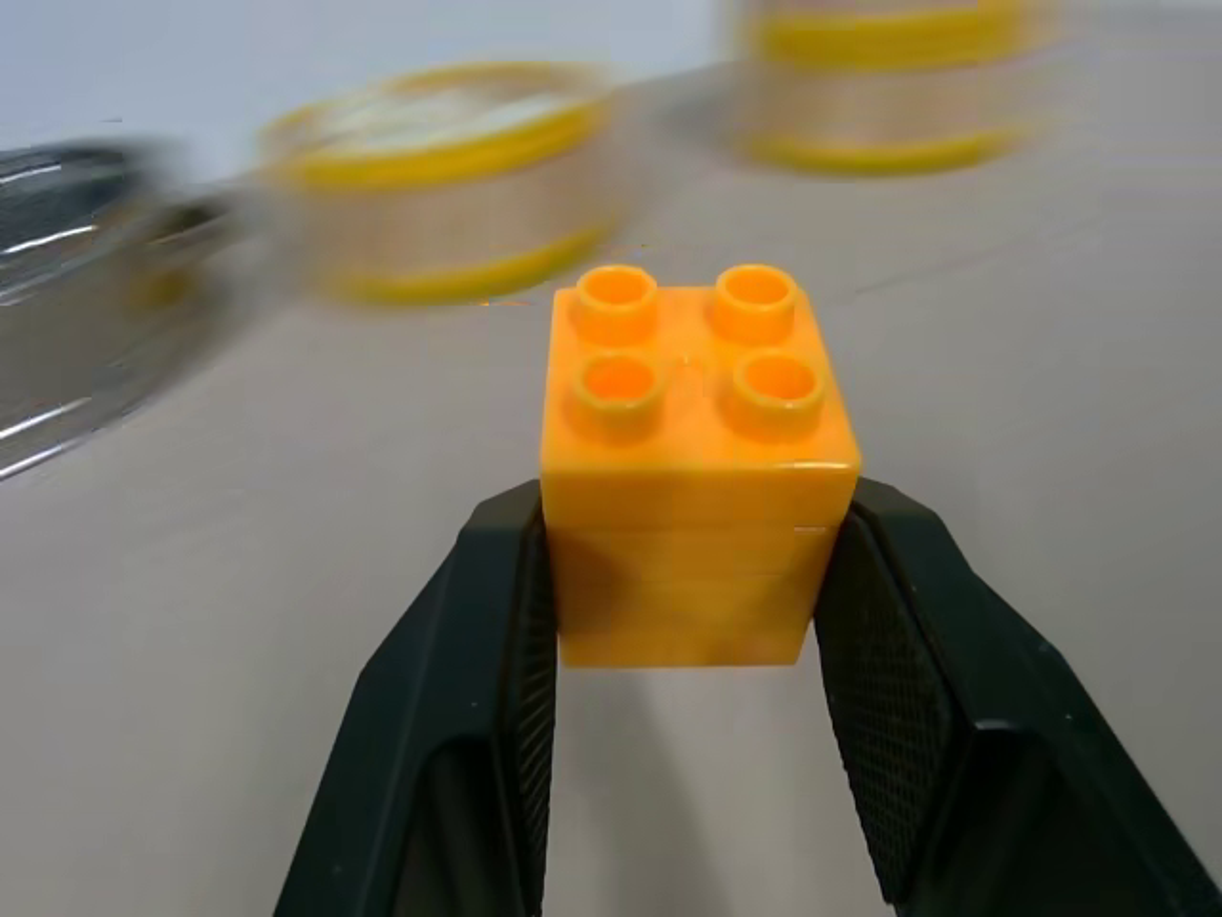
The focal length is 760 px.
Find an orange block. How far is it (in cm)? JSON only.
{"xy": [695, 470], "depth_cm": 7.4}
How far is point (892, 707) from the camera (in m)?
0.068
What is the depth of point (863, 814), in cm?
7.7
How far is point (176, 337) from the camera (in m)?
0.311
